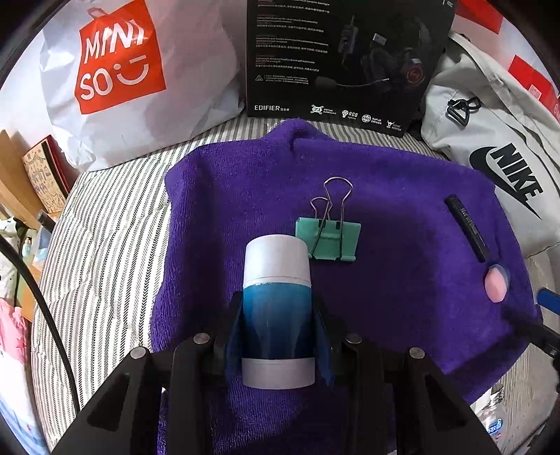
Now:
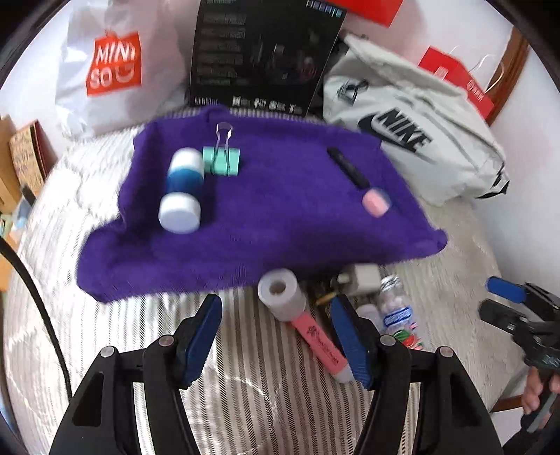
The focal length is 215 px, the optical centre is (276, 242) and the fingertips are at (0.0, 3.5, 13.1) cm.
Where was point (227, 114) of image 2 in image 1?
[318, 139]
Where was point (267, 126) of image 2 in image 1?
[378, 164]
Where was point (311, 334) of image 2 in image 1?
out of view
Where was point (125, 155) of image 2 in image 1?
[156, 205]
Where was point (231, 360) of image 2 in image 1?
out of view
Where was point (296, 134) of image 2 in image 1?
[410, 173]
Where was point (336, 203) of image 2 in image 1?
[459, 291]
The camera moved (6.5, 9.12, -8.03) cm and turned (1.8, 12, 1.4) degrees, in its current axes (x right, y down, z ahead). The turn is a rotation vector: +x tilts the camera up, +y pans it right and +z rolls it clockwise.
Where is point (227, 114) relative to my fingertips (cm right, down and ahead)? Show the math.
Same point in image 1: (318, 139)
Lens distortion: too large to triangulate
Depth by eye ≈ 23.8 cm
Right of the camera ≈ -6.4 cm
Down from the camera ≈ -16.6 cm
From the fingertips = (right, down, depth) - fingertips = (-6.4, -16.6, 23.8) - (0.0, 3.5, 13.1) = (-6.4, -20.1, 10.7) cm
Between the fingers? no
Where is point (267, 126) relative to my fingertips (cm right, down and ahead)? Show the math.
Same point in image 1: (378, 164)
Lens distortion: too large to triangulate
Depth by eye ≈ 25.7 cm
Right of the camera ≈ -1.3 cm
Down from the camera ≈ -15.5 cm
From the fingertips = (right, down, depth) - fingertips = (-1.3, -15.5, 25.7) - (0.0, 3.5, 13.1) = (-1.3, -19.0, 12.6) cm
Between the fingers? no
